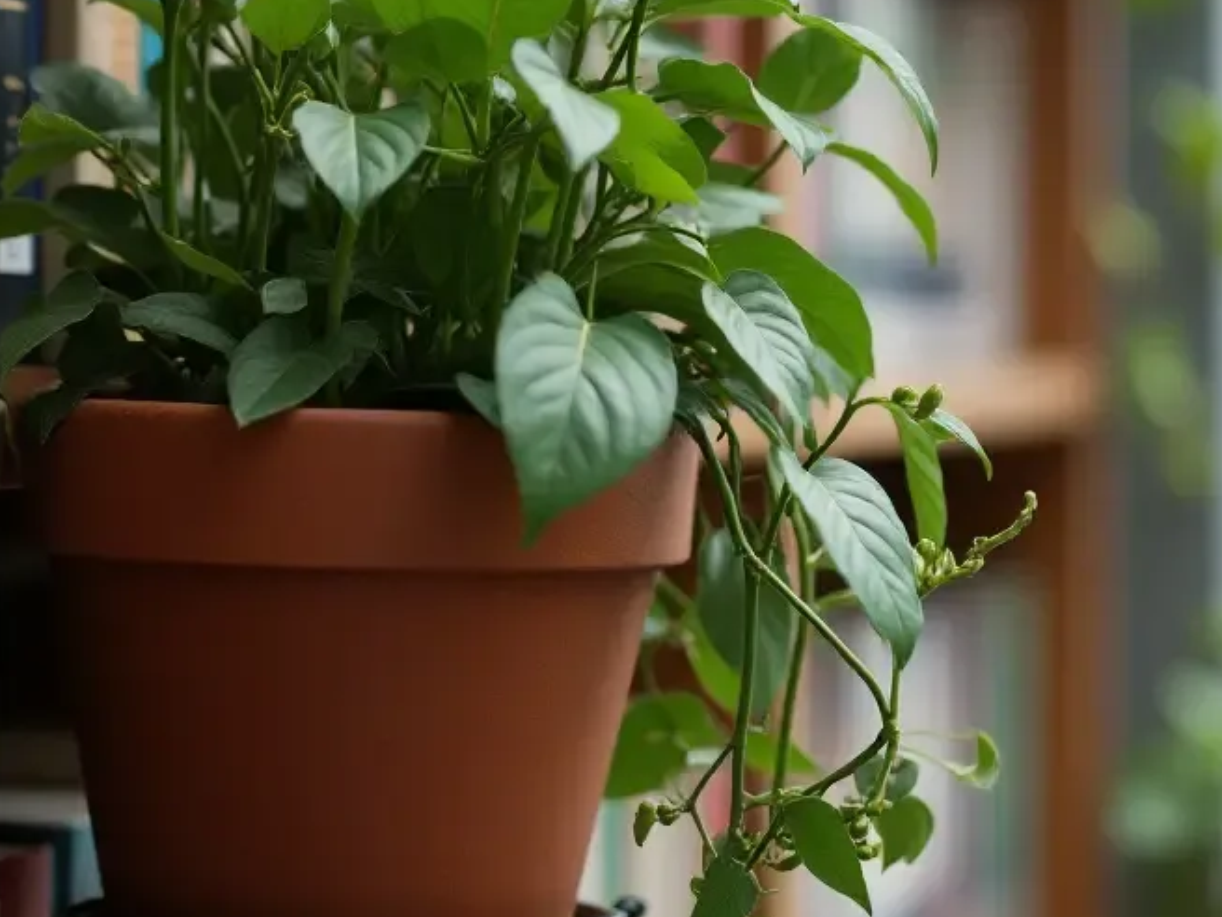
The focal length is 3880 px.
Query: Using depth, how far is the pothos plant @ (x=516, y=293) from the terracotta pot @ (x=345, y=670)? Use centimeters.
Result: 10.4
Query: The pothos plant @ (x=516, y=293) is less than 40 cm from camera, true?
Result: no
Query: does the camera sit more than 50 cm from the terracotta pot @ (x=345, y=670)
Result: yes
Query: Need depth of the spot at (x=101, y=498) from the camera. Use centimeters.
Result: 95.6
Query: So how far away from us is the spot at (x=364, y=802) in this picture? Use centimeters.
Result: 96.0
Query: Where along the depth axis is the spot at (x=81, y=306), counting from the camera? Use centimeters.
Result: 95.8
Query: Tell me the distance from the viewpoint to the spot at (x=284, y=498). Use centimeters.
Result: 94.4
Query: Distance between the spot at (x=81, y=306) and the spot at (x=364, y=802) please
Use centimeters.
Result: 14.1
